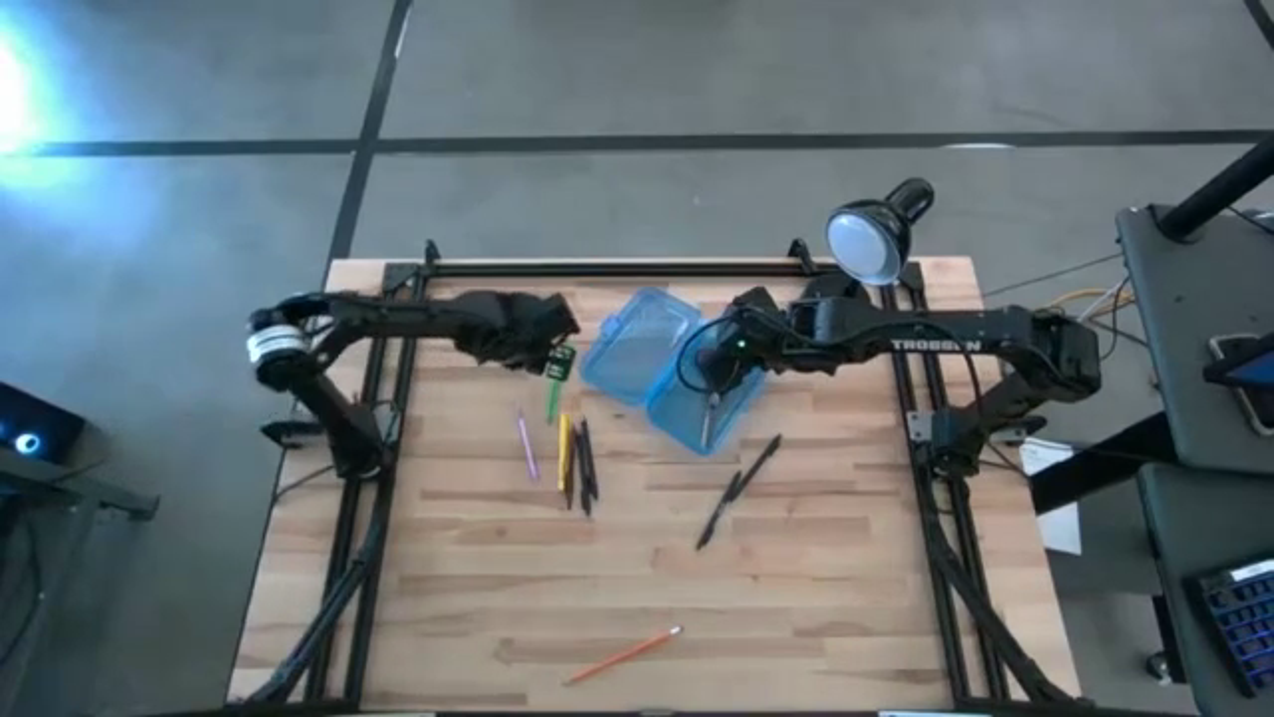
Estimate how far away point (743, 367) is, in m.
0.901
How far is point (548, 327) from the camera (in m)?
0.894
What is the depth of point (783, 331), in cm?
76.5
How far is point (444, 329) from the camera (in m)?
0.786
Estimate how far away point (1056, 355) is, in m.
0.685
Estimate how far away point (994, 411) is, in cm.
80.2
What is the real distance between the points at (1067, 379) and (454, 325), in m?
0.692
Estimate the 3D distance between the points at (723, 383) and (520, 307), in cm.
30.3
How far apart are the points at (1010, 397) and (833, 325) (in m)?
0.248
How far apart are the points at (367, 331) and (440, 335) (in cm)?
9.9
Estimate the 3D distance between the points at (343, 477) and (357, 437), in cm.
9.1
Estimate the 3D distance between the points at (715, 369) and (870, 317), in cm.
22.9
